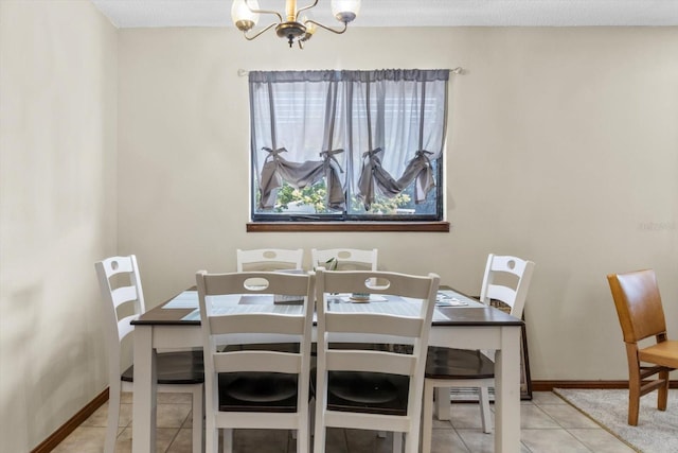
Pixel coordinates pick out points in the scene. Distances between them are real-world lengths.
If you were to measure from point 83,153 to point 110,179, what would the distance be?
14.7 inches

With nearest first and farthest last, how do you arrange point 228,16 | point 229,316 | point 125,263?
point 229,316 < point 125,263 < point 228,16

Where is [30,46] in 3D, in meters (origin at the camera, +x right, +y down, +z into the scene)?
(-1.45, -0.85, 2.15)

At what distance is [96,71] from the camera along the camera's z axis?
282cm

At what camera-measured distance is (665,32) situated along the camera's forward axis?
311 centimetres

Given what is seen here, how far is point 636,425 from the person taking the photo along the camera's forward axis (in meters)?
2.51

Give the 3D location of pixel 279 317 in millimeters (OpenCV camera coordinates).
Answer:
(-213, 324, 1626)

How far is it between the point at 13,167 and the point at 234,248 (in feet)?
4.52

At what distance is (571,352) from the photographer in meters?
3.11

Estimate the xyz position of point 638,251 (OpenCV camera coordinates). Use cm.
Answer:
(204, 17, 311)

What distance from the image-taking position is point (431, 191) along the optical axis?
3.19 metres

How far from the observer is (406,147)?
10.2ft

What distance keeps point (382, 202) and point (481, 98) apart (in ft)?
3.18

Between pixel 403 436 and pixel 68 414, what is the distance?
1776 mm

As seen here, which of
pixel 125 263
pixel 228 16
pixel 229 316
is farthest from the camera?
pixel 228 16

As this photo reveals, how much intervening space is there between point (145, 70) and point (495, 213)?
257 cm

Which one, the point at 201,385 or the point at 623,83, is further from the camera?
the point at 623,83

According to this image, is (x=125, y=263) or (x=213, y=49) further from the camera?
(x=213, y=49)

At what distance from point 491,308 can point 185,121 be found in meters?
2.28

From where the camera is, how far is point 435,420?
2.63m

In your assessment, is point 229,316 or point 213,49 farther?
point 213,49

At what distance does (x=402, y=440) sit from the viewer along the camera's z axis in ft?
6.38

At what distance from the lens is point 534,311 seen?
311 centimetres
